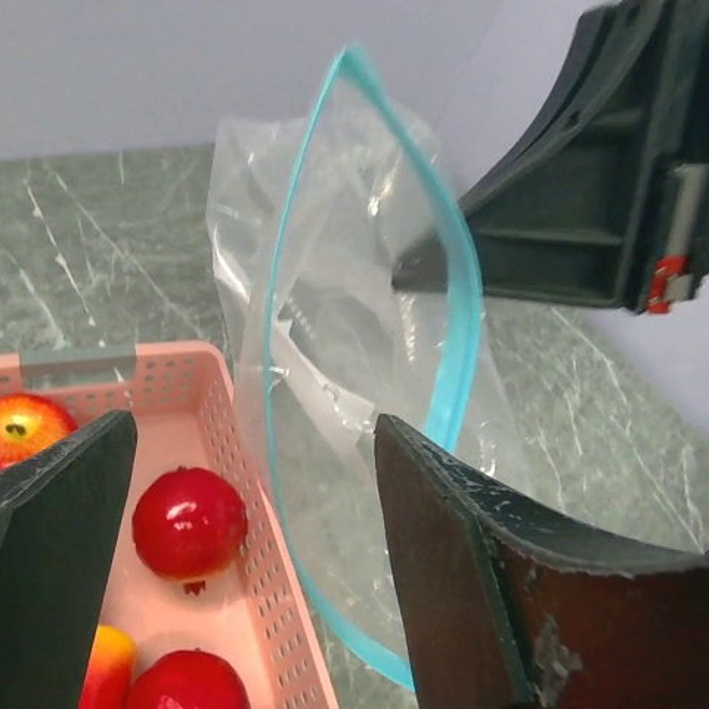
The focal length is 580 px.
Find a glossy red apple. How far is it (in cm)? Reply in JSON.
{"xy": [186, 678], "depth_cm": 32.1}
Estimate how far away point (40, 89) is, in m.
0.597
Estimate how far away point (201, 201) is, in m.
0.689
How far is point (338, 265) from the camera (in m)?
0.221
